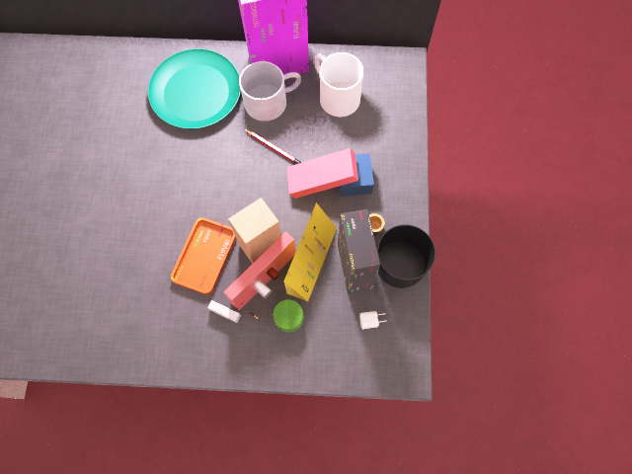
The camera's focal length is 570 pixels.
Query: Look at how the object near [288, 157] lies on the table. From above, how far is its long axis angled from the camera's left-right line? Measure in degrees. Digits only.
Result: 35
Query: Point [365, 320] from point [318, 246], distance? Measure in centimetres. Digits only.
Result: 15.7
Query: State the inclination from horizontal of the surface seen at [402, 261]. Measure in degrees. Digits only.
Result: 0
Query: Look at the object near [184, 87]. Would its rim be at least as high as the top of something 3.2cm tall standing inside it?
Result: no
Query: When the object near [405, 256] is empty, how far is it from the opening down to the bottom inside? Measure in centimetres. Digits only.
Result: 7.4
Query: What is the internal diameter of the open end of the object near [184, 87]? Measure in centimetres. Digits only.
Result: 18.5
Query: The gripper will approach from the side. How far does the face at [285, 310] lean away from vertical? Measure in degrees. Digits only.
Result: 90
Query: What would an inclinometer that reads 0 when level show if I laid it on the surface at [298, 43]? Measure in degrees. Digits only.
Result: 90
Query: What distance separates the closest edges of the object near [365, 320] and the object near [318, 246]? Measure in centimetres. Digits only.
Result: 9.6
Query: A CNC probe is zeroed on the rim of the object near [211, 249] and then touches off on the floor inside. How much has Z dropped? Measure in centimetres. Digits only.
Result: 1.0
